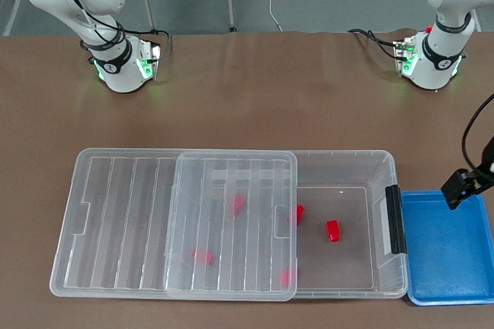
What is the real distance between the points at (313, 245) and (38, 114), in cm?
105.3
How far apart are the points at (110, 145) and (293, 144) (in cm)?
61.5
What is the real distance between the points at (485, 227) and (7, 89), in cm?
166.6
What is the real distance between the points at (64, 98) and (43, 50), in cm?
23.9
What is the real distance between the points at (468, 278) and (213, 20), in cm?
230.6
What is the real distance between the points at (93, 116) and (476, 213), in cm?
130.0
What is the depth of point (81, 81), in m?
1.317
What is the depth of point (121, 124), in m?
1.257
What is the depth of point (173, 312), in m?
1.039
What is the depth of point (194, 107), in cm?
128.0
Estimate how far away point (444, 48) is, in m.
1.127
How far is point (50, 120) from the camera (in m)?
1.263
